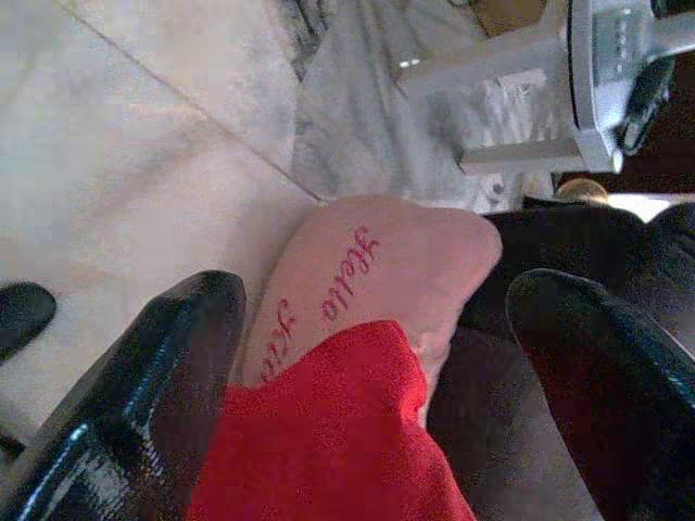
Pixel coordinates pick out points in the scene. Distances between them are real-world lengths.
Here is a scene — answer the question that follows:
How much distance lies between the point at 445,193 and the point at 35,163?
31.49 inches

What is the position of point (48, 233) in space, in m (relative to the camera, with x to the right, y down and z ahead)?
(-0.370, -0.033, 0.531)

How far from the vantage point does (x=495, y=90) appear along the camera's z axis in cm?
113.8

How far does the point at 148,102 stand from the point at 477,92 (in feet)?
2.608

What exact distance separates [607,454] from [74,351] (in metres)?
0.639

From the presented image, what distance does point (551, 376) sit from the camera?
0.280 feet

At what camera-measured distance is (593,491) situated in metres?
0.073

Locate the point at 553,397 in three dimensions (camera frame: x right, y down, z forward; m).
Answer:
(0.040, 0.027, 0.085)

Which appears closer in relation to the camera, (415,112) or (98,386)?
(98,386)

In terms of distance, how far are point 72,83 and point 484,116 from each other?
91.3 centimetres

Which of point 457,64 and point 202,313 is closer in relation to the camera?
point 202,313

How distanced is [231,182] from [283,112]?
0.156 meters

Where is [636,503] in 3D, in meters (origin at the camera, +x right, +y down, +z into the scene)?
(0.042, 0.036, 0.064)

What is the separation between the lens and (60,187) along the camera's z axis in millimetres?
537

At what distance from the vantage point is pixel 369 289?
62.5 cm

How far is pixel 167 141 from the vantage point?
0.618 m

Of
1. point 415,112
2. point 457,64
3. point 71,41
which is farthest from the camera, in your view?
point 415,112

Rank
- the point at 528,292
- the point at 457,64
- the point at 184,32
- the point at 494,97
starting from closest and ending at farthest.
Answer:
the point at 528,292, the point at 184,32, the point at 457,64, the point at 494,97

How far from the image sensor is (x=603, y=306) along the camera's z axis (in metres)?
0.076

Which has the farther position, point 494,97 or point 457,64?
point 494,97

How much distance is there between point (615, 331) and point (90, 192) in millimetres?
625

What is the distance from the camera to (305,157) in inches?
30.62

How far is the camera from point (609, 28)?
0.630 metres
